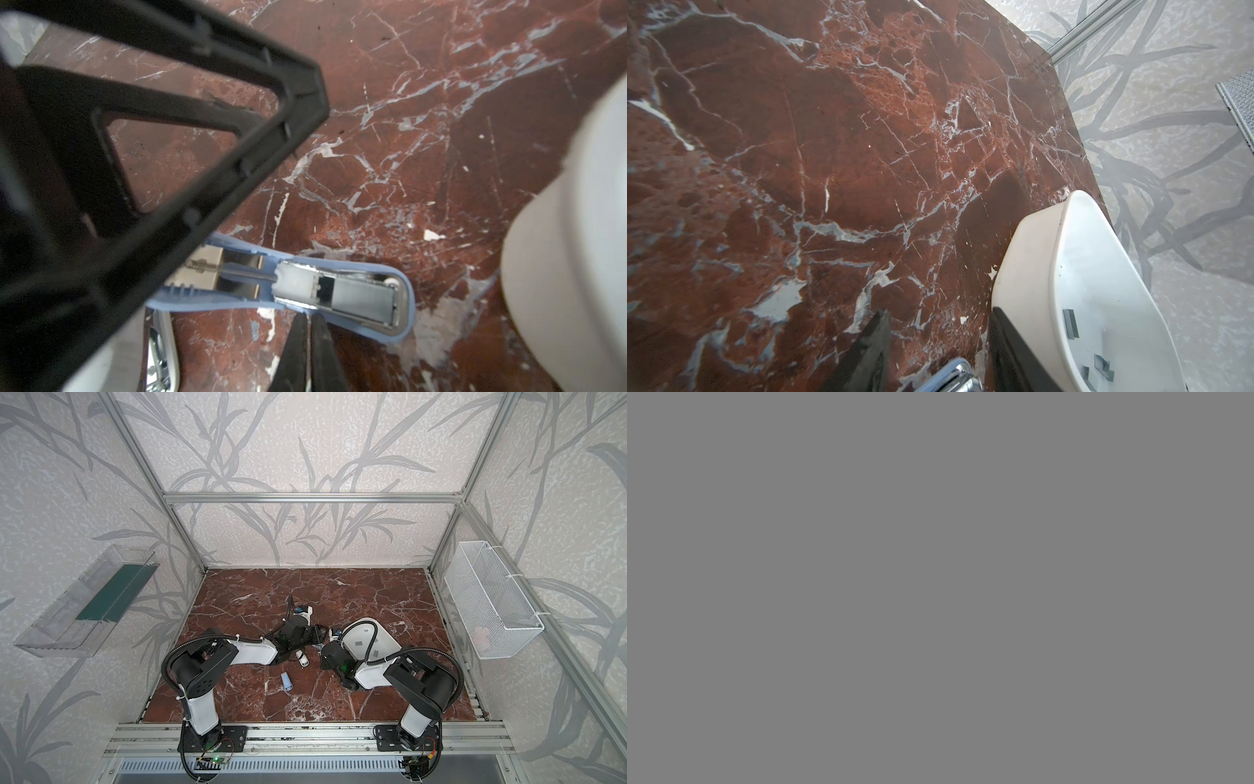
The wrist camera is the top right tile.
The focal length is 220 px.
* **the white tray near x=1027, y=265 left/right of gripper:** right
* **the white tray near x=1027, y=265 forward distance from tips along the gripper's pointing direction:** 6.8 centimeters
